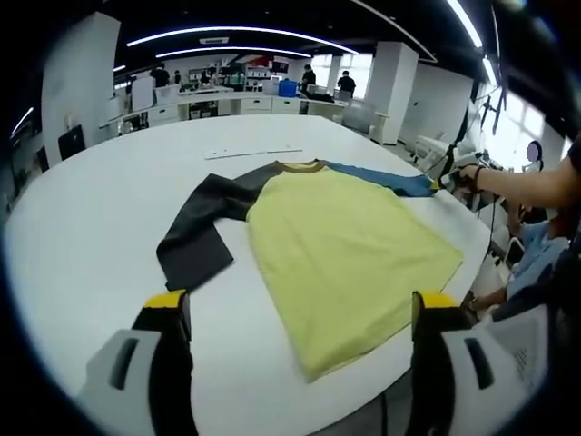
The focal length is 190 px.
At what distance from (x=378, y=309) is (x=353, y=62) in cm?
653.6

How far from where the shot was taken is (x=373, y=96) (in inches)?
145.98

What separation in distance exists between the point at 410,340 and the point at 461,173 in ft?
1.381

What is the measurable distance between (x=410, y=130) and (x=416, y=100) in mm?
896

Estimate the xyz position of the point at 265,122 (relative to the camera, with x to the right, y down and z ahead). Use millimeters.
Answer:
(-161, -434, 832)

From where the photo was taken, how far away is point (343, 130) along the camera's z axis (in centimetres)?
91.5

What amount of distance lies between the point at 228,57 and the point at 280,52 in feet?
6.113

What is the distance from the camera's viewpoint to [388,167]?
0.589 m

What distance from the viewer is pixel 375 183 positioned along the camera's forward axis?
0.461 metres

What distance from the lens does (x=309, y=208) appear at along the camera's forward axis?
0.335 meters

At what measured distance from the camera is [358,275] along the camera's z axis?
23.8 cm

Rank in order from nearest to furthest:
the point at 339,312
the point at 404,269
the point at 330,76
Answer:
the point at 339,312 → the point at 404,269 → the point at 330,76

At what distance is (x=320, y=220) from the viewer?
1.038 feet

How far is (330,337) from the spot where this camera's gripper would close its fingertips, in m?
0.097

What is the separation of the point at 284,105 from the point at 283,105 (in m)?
0.012

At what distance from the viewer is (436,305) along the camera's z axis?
0.240 ft

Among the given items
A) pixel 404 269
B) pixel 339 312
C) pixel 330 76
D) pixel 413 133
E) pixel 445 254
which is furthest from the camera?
pixel 330 76

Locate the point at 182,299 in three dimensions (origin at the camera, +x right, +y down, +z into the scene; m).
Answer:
(-0.064, 0.047, 0.082)

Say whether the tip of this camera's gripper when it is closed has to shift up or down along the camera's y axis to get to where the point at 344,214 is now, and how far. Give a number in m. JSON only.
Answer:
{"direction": "up", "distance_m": 0.048}

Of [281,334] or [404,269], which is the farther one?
[404,269]

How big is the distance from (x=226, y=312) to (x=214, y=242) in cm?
10.5

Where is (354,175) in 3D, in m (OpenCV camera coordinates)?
(0.140, -0.095, 0.467)

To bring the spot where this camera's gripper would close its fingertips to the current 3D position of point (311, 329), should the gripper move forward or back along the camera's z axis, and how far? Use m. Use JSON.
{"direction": "forward", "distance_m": 0.051}

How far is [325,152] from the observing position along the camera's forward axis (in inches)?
23.50

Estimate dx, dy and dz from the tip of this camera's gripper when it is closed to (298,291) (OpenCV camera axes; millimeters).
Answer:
(1, 41, 88)

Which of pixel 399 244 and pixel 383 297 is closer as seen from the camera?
pixel 383 297

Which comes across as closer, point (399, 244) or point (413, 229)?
point (399, 244)
